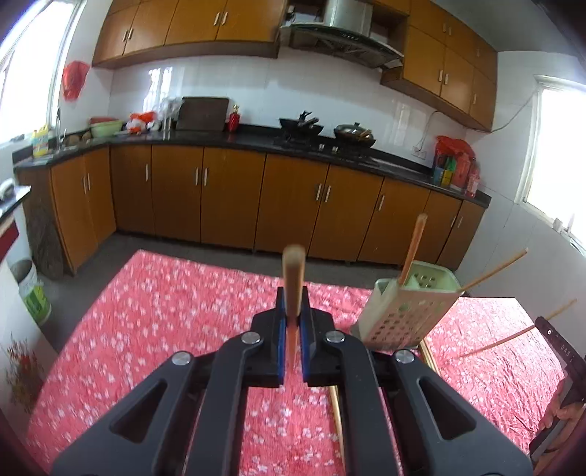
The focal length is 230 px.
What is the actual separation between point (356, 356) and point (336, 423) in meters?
0.240

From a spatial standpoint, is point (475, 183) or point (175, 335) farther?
point (475, 183)

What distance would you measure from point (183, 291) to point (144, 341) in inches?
4.86

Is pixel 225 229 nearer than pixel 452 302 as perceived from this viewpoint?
No

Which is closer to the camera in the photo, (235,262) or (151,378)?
(151,378)

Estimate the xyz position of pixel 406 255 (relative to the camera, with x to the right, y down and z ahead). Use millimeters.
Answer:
(927, 130, 1665)

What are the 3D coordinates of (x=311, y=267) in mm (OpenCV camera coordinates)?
(140, 203, 1603)

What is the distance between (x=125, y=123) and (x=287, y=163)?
1.629 meters

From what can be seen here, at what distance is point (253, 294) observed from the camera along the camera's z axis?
38.8cm

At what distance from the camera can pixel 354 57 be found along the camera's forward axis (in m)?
1.287

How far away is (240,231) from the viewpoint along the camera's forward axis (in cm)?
147.4

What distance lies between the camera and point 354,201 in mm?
1415

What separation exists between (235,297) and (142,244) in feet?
4.656

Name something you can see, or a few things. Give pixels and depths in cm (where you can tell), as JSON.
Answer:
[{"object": "dark countertop", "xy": [220, 137], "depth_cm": 131.2}, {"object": "single wooden chopstick", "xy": [293, 278]}]

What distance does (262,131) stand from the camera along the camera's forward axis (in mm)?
1650

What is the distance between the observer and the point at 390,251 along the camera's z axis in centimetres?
163.7

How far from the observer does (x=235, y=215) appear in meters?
1.417

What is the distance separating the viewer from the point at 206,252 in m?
1.497
